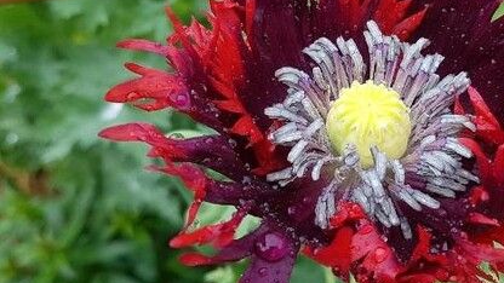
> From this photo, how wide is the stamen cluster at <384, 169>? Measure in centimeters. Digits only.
4.0
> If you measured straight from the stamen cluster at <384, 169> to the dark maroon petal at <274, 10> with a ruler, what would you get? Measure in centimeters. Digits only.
3.5
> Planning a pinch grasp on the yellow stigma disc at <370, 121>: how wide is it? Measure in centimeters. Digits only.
1.5
